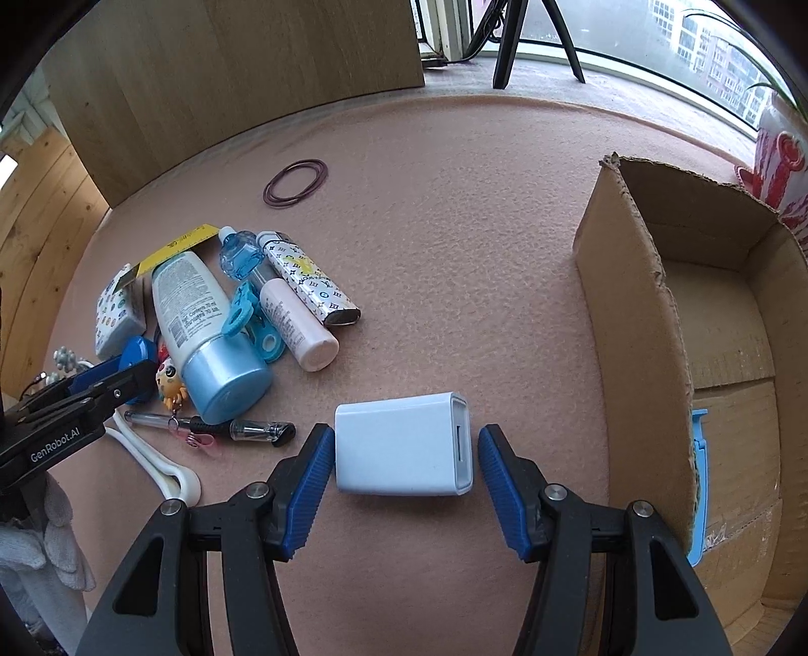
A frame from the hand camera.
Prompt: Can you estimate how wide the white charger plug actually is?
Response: 3.4 cm.

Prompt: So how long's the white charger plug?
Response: 4.9 cm.

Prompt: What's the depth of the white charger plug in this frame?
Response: 10.1 cm.

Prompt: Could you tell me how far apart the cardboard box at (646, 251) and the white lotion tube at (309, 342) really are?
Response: 13.1 cm.

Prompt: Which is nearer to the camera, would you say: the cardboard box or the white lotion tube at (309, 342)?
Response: The cardboard box.

